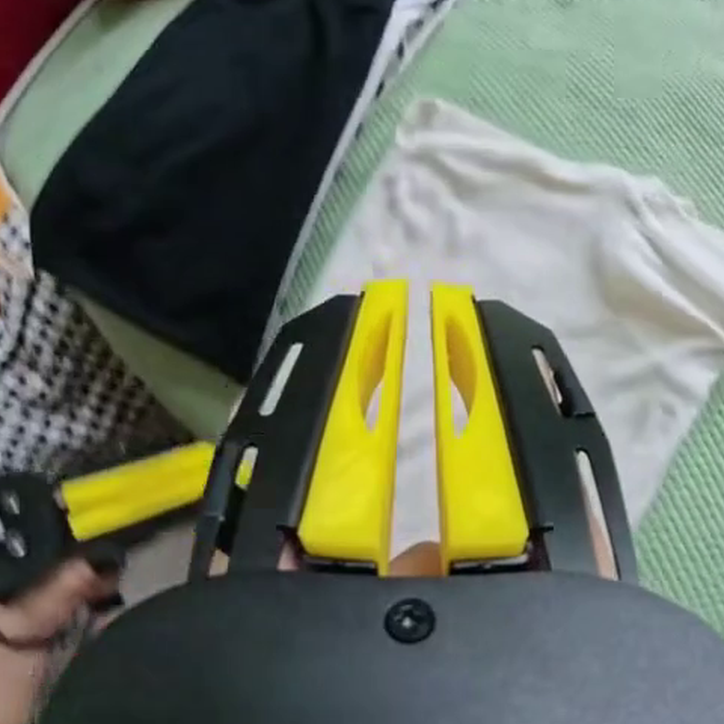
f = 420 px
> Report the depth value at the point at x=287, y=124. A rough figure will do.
296 millimeters
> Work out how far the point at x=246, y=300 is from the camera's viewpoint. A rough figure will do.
322 millimeters
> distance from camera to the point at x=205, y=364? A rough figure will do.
376 millimeters
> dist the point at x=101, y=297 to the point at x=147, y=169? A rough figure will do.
126 millimeters
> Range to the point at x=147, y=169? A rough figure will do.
333 millimeters
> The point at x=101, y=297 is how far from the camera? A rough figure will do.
366 millimeters
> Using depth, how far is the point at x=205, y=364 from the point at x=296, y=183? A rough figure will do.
180 millimeters
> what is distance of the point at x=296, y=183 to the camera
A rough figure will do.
299 millimeters
